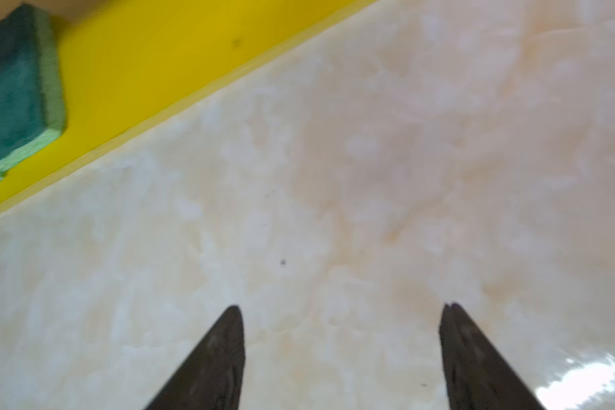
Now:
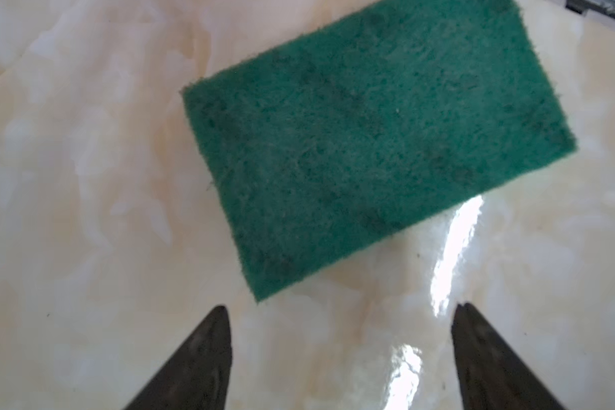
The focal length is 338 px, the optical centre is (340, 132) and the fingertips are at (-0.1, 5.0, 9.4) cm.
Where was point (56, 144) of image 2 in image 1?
[588, 91]
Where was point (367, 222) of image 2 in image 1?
out of view
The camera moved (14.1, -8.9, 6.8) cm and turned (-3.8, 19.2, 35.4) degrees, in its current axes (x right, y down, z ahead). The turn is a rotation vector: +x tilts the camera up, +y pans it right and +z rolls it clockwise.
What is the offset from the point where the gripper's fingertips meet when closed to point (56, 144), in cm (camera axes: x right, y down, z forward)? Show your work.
Same point in image 1: (588, 91)
Lens distortion: small
Without the rotation = (588, 91) rotated by (3.8, -19.2, -35.4) degrees = (389, -12)
Disparity in x = 389 - 56 = 333 px
Pixels from centre = 389 - 340 = 49 px
Depth = (focal length * move right - pixels from centre * move ahead) / disparity = (338 * 14.1 - 49 * 6.8) / 333 = (4765.8 - 333.2) / 333 = 4432.6 / 333 = 13.3 cm
Right of the camera = (x - centre x) * depth / focal length = (56 - 340) * 13.3 / 338 = -11.2 cm
Down from the camera = (y - centre y) * depth / focal length = (144 - 132) * 13.3 / 338 = 0.5 cm
Offset = (right, down, depth) - fingertips = (-11.2, 0.5, 13.3) - (-0.1, 5.0, 9.4) = (-11.1, -4.5, 3.9) cm
Would the fingertips close on that exact spot? no
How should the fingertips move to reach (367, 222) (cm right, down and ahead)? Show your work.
Same point in image 1: out of view, so can't triangulate
Estimated depth ≈ 10.8 cm
Right of the camera ≈ 0.8 cm
Down from the camera ≈ 2.7 cm
Offset = (right, down, depth) - fingertips = (0.8, 2.7, 10.8) - (-0.1, 5.0, 9.4) = (0.9, -2.3, 1.4) cm
Would the fingertips close on that exact spot? no
